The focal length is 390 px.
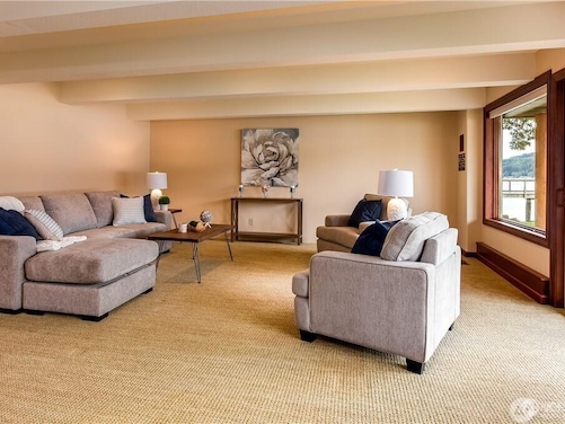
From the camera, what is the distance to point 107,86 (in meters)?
4.99

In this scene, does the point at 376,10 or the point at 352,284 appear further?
the point at 376,10

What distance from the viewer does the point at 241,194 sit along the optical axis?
7047 mm

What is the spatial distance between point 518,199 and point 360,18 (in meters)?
3.06

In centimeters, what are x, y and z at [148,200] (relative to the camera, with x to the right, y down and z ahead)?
(-202, -18, 572)

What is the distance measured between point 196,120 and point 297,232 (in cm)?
279

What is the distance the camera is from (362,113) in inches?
241

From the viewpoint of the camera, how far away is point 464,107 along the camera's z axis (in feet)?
17.9

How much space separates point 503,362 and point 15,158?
5176 millimetres

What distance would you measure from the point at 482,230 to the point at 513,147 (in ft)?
4.10

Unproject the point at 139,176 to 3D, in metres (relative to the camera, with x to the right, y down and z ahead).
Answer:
(-2.67, -0.66, 7.08)

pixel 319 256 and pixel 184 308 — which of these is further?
pixel 184 308

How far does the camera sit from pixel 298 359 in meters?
2.41

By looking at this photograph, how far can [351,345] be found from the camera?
2.63 metres

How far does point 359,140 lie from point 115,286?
4.78 m

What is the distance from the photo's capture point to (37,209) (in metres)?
4.18

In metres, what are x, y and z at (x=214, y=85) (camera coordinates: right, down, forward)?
(-0.84, -1.56, 4.76)

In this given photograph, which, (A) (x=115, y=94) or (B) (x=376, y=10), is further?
(A) (x=115, y=94)

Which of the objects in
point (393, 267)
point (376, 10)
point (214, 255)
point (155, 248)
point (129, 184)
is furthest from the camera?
point (129, 184)

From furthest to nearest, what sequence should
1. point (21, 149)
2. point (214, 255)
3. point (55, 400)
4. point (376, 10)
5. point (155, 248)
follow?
point (214, 255), point (21, 149), point (155, 248), point (376, 10), point (55, 400)

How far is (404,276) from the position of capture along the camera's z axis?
2294mm

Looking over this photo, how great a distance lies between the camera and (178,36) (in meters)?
3.47

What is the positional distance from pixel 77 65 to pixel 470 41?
3469 millimetres
